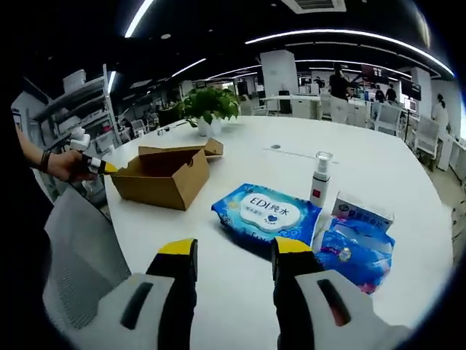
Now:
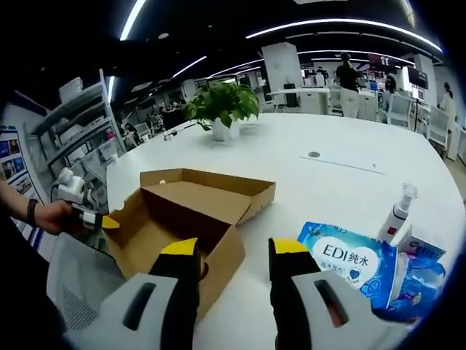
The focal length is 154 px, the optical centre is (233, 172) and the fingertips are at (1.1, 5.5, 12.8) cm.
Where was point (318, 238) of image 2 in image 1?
[250, 194]
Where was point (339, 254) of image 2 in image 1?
[262, 204]
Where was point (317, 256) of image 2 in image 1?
[244, 203]
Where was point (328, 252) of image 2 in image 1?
[254, 202]
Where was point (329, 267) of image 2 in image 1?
[251, 211]
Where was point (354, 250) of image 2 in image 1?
[276, 203]
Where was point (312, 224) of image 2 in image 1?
[248, 185]
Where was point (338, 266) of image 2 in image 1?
[258, 211]
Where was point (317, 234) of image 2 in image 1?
[250, 191]
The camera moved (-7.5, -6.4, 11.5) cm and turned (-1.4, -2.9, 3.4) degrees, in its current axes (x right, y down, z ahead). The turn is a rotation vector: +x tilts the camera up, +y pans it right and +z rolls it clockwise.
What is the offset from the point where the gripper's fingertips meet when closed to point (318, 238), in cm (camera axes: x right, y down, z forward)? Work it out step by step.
Match in image 1: (250, 194)
Lens distortion: too large to triangulate
Depth ~ 18.6 cm
Right of the camera ~ 12.4 cm
Down from the camera ~ 9.6 cm
Offset = (right, down, depth) - fingertips = (12.4, 9.6, 18.6) - (1.1, 5.5, 12.8) = (11.3, 4.1, 5.8) cm
Between the fingers? no
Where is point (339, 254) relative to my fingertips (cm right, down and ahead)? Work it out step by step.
Match in image 1: (262, 204)
Lens distortion: too large to triangulate
Depth ~ 14.9 cm
Right of the camera ~ 14.4 cm
Down from the camera ~ 11.2 cm
Offset = (right, down, depth) - fingertips = (14.4, 11.2, 14.9) - (1.1, 5.5, 12.8) = (13.3, 5.7, 2.1) cm
Between the fingers? no
